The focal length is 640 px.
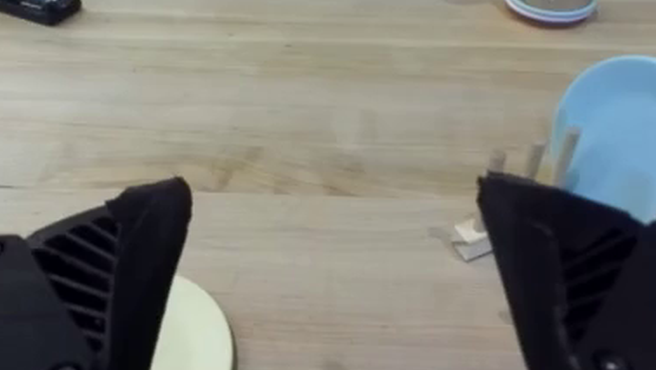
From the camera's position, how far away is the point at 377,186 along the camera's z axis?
40.7 centimetres

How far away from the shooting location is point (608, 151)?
1.101 ft

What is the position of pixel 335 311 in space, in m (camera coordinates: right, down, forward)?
(0.004, 0.067, 0.340)

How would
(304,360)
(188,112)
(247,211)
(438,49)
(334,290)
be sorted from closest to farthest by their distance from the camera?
(304,360), (334,290), (247,211), (188,112), (438,49)

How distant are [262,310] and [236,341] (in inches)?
0.87

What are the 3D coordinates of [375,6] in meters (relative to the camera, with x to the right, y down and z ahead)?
(0.044, -0.167, 0.581)

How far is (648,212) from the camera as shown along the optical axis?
0.321 m

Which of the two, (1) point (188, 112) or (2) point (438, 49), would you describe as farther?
(2) point (438, 49)

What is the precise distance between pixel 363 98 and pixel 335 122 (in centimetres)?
3.6

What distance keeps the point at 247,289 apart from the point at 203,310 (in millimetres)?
28

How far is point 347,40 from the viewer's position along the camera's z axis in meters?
0.538

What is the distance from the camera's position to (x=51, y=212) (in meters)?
0.393

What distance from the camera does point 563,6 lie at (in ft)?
1.769

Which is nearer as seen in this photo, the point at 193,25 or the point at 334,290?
the point at 334,290

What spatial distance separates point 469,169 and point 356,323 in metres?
0.142

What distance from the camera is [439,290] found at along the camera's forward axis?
0.349m

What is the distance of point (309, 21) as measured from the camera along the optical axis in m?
0.560

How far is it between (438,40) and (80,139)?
0.297 m

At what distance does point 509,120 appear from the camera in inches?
17.94

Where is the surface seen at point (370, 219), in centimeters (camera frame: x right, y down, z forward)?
(2.6, 2.1, 38.7)

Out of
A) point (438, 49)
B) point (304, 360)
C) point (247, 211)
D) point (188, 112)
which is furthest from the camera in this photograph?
point (438, 49)

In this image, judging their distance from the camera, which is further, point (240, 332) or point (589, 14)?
point (589, 14)

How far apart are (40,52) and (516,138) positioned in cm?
38.9
